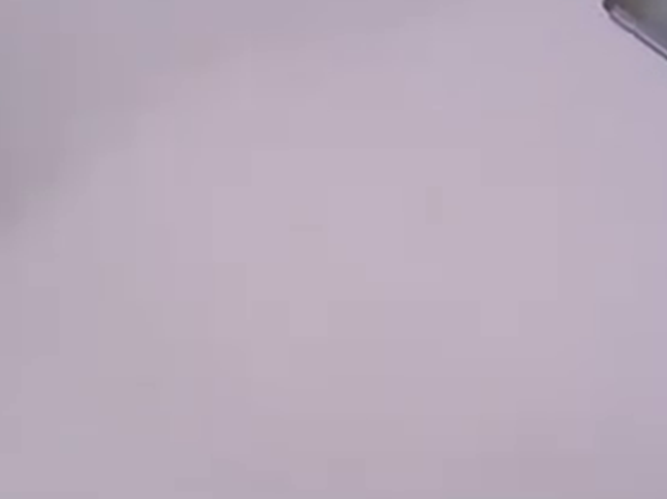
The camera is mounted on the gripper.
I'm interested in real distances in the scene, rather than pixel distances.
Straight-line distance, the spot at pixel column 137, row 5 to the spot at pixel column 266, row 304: thirteen centimetres.
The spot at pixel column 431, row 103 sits thirty-four centimetres from the camera.
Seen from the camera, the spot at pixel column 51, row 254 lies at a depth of twenty-eight centimetres.
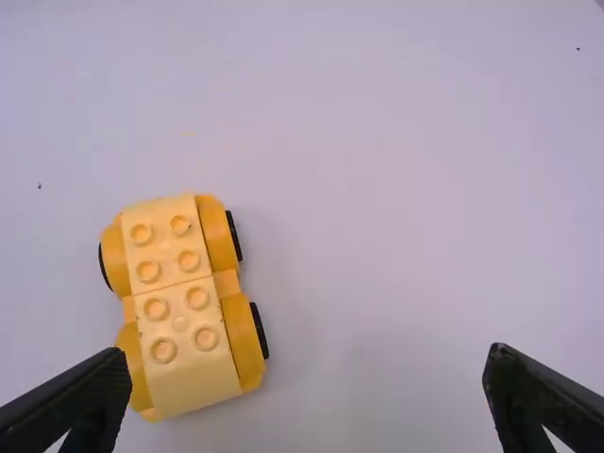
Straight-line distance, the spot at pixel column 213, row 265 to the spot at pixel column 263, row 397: seven centimetres.
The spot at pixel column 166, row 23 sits twenty-five centimetres from the camera.
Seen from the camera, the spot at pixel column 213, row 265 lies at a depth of sixteen centimetres.
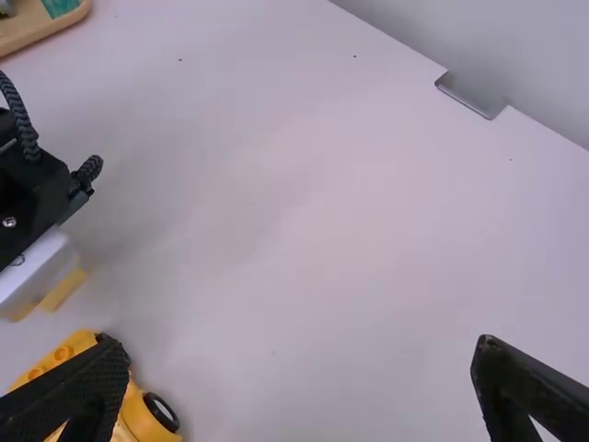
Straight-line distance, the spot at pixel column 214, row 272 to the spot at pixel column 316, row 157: thirteen centimetres.
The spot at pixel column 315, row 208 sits twenty-eight centimetres from the camera.
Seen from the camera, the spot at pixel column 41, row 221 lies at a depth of sixteen centimetres.
